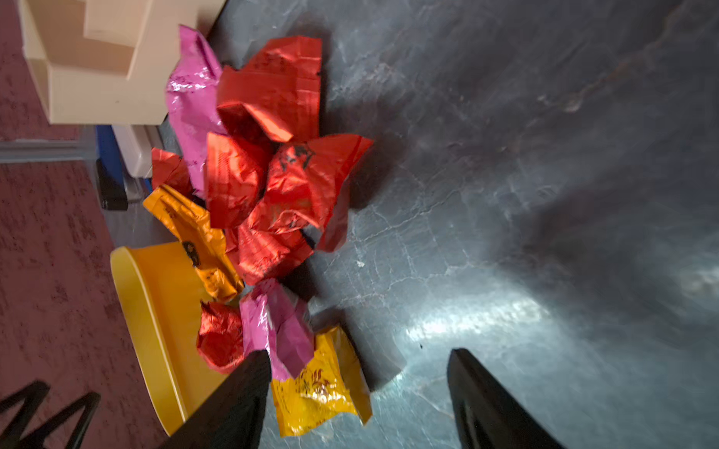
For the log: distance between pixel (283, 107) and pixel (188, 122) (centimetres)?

11.4

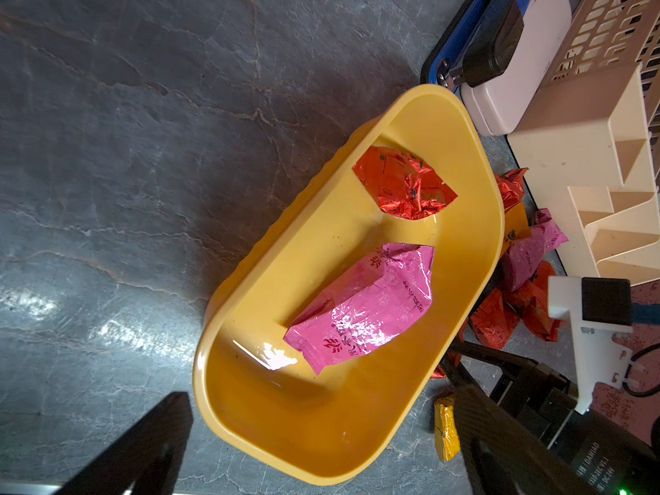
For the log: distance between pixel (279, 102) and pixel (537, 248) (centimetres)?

33.9

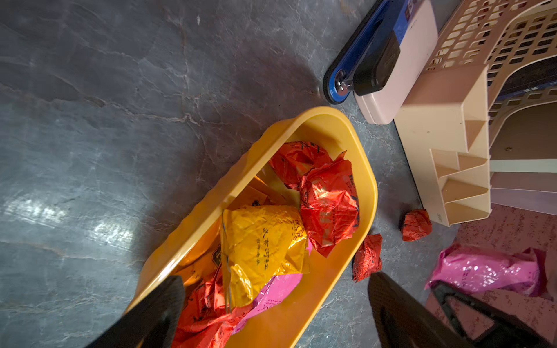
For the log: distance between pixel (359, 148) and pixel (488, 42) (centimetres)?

26.3

